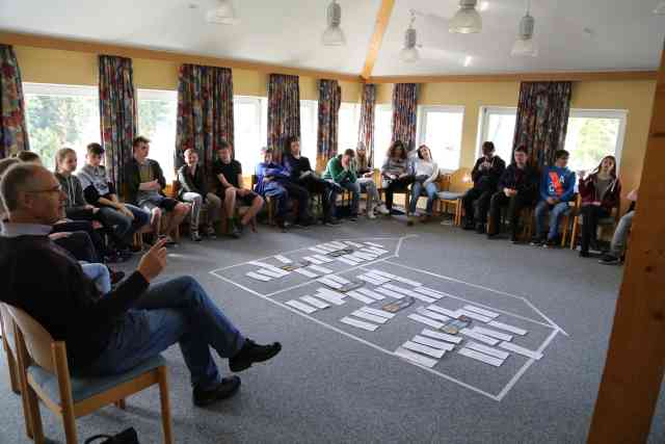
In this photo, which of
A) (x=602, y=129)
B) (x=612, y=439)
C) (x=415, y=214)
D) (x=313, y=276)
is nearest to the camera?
(x=612, y=439)

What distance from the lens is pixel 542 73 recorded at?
6953 mm

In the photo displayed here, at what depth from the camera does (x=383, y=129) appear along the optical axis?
9.42 m

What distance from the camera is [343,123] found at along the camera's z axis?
30.6 feet

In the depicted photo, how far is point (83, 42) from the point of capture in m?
5.43

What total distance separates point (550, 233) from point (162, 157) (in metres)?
5.49

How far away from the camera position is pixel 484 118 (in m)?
7.91

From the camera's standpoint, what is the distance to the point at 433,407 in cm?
271

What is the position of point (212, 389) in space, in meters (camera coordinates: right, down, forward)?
(-0.67, 0.94, 2.65)

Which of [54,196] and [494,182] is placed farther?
[494,182]

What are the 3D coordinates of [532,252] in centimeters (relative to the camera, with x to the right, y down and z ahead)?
(260, 39, 615)

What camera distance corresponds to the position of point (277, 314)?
3.84m

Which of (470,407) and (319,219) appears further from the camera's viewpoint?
(319,219)

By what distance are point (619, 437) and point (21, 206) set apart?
7.75 feet

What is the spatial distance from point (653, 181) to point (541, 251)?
16.8ft

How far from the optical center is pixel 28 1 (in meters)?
4.54

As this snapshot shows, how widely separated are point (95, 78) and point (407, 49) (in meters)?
3.90

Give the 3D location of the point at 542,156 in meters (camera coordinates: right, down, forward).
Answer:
(3.13, -0.97, 7.05)

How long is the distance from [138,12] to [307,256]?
10.7 feet

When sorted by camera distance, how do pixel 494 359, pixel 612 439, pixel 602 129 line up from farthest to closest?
pixel 602 129 → pixel 494 359 → pixel 612 439

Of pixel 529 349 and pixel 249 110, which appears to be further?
pixel 249 110

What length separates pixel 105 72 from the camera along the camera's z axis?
565 cm

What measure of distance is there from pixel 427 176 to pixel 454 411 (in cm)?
562
